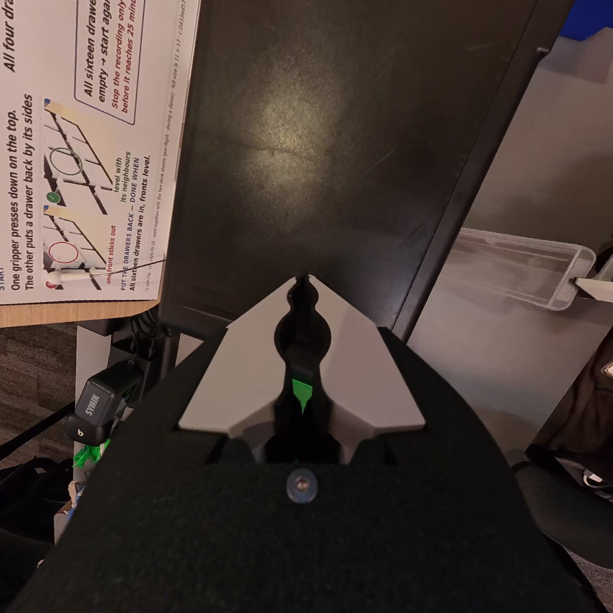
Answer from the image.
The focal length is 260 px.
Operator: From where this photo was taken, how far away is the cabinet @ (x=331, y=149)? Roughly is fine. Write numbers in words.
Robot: thirteen centimetres
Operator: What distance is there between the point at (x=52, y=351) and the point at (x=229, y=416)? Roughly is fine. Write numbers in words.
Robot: one hundred sixty-nine centimetres
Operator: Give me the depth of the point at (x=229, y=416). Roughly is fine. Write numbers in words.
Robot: seven centimetres
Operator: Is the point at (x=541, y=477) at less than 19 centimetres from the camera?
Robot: no
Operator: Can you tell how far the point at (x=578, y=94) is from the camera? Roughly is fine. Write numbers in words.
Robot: twenty-eight centimetres
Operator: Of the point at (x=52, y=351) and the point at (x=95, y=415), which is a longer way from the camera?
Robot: the point at (x=52, y=351)
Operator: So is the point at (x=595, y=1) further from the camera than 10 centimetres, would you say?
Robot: yes
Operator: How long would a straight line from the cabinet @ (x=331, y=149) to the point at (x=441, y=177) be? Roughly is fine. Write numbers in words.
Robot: six centimetres
